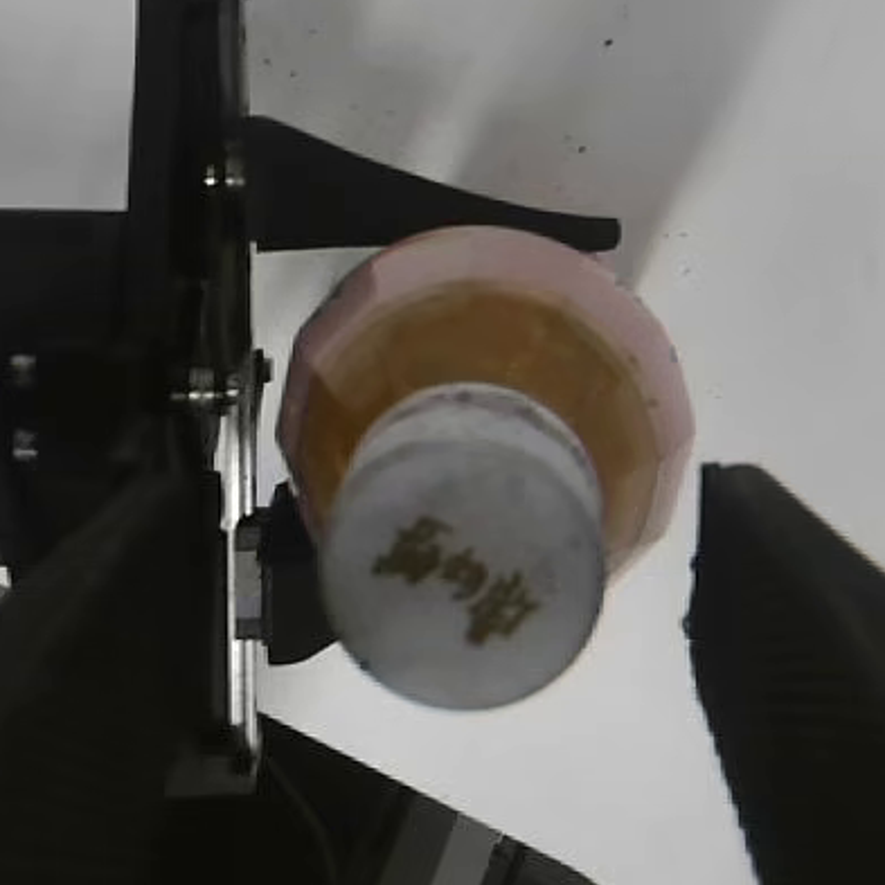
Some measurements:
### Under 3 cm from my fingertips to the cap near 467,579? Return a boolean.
true

